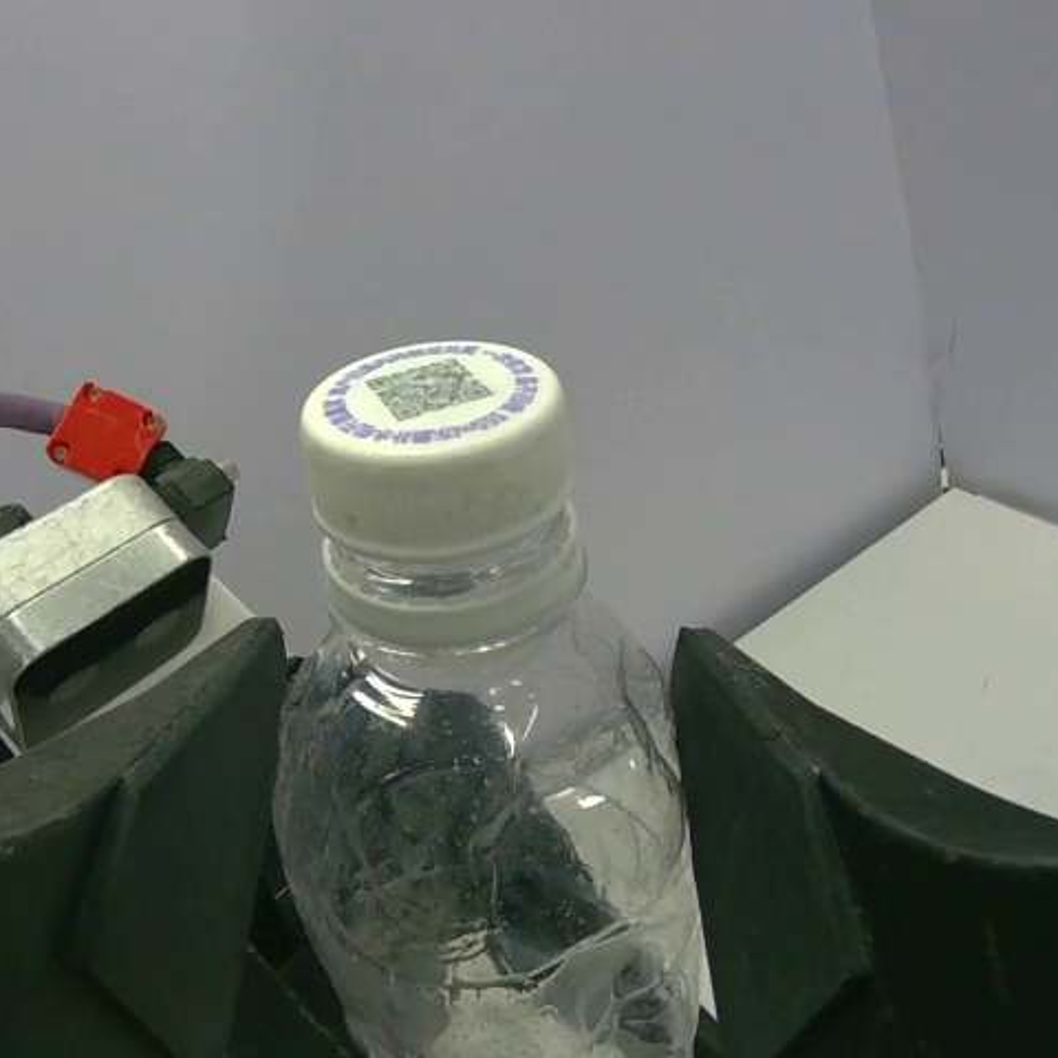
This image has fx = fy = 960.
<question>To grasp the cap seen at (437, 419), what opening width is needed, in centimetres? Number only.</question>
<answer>2.8</answer>
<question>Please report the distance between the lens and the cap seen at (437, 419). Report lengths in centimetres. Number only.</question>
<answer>10.2</answer>
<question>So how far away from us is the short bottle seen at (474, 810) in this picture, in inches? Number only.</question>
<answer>4.7</answer>
